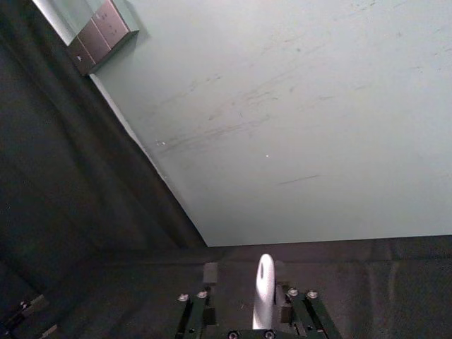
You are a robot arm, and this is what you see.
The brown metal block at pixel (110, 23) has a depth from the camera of 27.3 in.
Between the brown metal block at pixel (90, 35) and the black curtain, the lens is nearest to the brown metal block.
